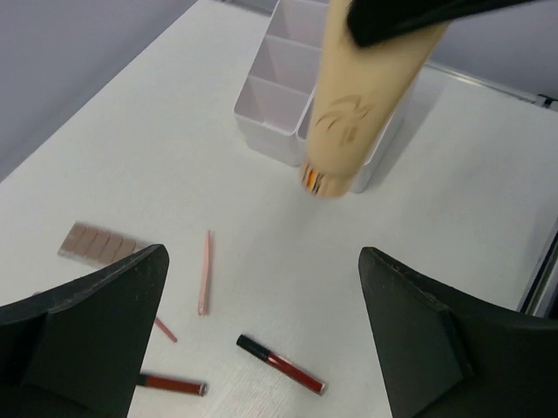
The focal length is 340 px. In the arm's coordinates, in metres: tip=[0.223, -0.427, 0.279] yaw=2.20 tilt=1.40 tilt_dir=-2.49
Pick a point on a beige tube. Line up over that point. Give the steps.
Beige tube: pixel (363, 83)
Where the gripper would land: (302, 345)
Offset right in the picture ≈ 0.045 m
Offset up in the picture ≈ 0.052 m
Picture right, in the arm's axes = (cos(yaw), sin(yaw)) = (cos(2.20), sin(2.20)) = (-0.589, 0.808)
Picture up, in the arm's axes = (-sin(yaw), cos(yaw)) = (-0.808, -0.589)
Move = offset right × picture right + offset up × picture up = 0.045 × (-0.589, 0.808) + 0.052 × (-0.808, -0.589) = (-0.069, 0.006) m
Target = tip + move = (0.223, -0.427) + (-0.069, 0.006) = (0.154, -0.421) m
Distance to move = √((-0.069)² + 0.006²) = 0.069 m
Lined up before moving (within 0.02 m)? 0.069 ≥ 0.02, so no
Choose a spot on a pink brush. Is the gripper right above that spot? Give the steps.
Pink brush: pixel (204, 291)
Where the gripper would land: (302, 345)
Offset right in the picture ≈ -0.114 m
Offset up in the picture ≈ 0.061 m
Picture right, in the arm's axes = (cos(yaw), sin(yaw)) = (cos(2.20), sin(2.20)) = (-0.589, 0.808)
Picture up, in the arm's axes = (-sin(yaw), cos(yaw)) = (-0.808, -0.589)
Move = offset right × picture right + offset up × picture up = -0.114 × (-0.589, 0.808) + 0.061 × (-0.808, -0.589) = (0.018, -0.128) m
Target = tip + move = (0.223, -0.427) + (0.018, -0.128) = (0.241, -0.555) m
Distance to move = √(0.018² + (-0.128)²) = 0.129 m
Lined up (within 0.02 m)? 0.129 ≥ 0.02, so no
